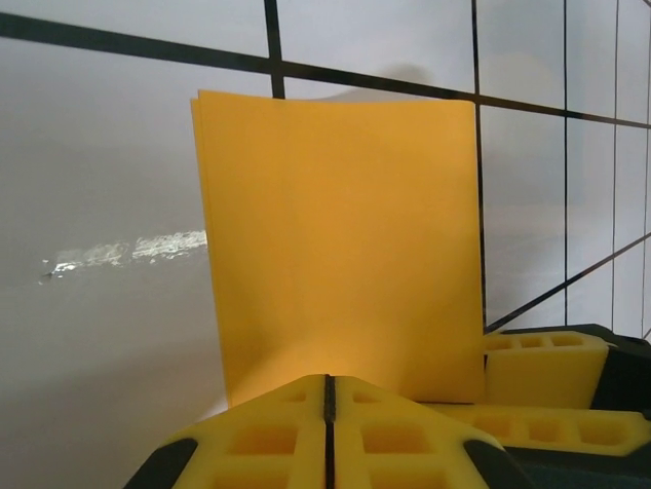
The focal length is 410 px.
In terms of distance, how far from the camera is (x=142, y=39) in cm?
8.1

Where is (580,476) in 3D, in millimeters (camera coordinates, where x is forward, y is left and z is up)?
(85, -54, -49)

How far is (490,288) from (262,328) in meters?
0.119

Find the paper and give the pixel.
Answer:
(342, 246)

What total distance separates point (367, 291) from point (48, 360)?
0.083 m

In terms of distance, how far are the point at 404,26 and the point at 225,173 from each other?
0.277 ft

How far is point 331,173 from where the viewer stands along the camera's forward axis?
116mm

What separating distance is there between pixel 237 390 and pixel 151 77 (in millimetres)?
74

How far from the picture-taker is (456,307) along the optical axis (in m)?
0.139

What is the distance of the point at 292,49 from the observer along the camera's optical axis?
4.15 inches

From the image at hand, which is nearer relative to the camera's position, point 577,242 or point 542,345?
point 542,345

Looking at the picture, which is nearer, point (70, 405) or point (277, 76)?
point (70, 405)

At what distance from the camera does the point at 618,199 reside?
1.024ft

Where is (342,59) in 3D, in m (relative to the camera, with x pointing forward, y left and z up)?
(0.117, -0.005, 0.053)

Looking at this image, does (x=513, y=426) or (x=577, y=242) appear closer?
(x=513, y=426)

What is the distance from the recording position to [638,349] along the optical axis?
5.36 inches

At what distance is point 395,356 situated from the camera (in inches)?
5.24

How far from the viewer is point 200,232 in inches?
3.60
